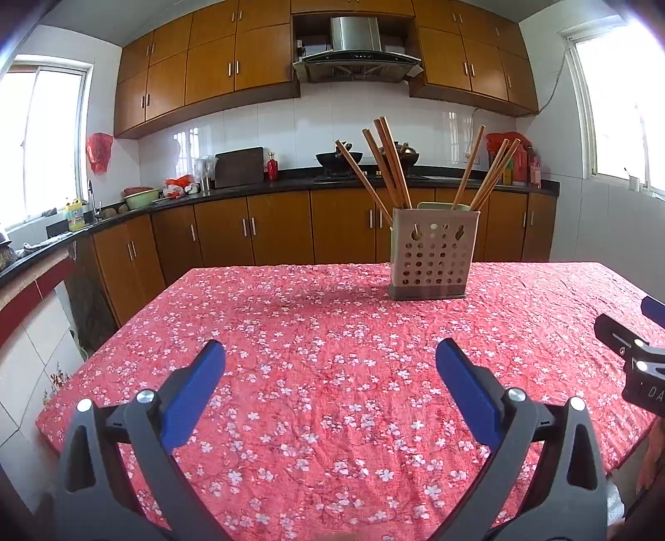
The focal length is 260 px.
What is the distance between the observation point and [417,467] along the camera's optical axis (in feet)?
0.468

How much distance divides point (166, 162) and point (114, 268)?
1260 millimetres

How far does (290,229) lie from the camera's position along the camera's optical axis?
1.499 m

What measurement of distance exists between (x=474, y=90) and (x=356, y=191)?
1258mm

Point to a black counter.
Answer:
(291, 185)

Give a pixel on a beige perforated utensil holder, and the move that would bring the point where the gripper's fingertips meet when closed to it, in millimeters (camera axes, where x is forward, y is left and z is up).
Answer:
[432, 254], offset (229, -150, 61)

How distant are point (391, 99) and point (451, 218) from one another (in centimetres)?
190.1

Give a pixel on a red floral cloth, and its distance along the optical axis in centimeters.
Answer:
[333, 395], 22.3 centimeters

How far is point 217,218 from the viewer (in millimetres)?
1461

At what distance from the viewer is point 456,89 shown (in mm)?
1331

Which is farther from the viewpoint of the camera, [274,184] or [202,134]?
[202,134]

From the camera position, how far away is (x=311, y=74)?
145.2cm

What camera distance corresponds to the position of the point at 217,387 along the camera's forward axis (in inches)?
8.97

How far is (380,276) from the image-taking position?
0.473 meters

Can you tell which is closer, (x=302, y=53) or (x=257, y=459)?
(x=257, y=459)

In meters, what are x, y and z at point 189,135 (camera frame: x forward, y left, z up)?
(1.755, 1.246, 1.193)

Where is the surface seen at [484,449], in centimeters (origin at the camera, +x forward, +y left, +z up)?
(14.2, -12.4, -14.4)

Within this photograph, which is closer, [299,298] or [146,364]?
[146,364]

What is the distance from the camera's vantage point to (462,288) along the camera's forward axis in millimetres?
378

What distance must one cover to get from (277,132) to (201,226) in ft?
3.123
